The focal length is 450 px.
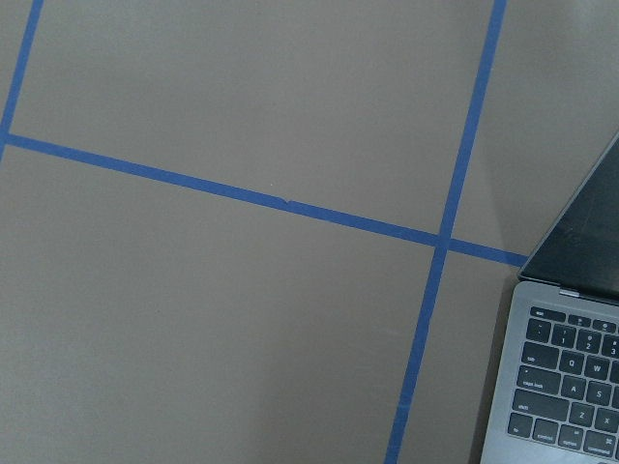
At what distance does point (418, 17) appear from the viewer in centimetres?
37.8

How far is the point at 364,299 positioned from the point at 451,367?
8.8 centimetres

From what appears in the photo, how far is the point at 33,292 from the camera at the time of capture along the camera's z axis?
398 mm

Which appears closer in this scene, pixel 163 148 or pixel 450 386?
pixel 450 386

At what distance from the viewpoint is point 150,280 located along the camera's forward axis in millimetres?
388

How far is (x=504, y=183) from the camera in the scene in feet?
1.200

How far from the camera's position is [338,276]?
0.374m

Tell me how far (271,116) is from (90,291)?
8.65 inches

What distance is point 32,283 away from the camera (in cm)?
39.8

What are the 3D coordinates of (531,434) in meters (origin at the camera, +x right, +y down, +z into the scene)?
(0.172, 0.155, 0.346)

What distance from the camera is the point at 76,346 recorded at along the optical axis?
1.284ft

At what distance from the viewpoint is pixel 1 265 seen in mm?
402

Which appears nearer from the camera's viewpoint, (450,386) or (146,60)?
(450,386)

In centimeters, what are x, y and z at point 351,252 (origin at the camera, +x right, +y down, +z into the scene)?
(3.5, 1.6, 37.4)

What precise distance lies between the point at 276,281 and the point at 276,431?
0.406ft

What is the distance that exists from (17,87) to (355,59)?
0.307m

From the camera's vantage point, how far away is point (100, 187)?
0.397m

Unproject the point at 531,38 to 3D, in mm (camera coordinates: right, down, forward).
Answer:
(183, -162, 369)

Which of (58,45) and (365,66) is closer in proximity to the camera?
(365,66)

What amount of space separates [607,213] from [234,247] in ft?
0.901

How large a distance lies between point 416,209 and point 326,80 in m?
0.133
